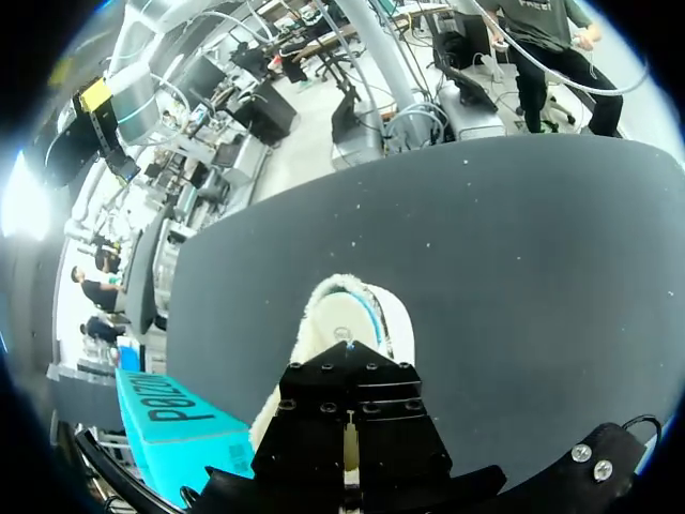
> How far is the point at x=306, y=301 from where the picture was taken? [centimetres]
23.4 centimetres.
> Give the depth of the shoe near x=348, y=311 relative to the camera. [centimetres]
That's 14.5 centimetres.
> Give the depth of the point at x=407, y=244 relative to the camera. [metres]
Roughly 0.200 metres from the viewpoint.
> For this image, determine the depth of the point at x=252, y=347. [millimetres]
Close to 257 millimetres.
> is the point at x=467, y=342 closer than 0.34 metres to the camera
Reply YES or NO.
YES.
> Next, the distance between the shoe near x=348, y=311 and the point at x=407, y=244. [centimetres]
They're about 9.0 centimetres apart.
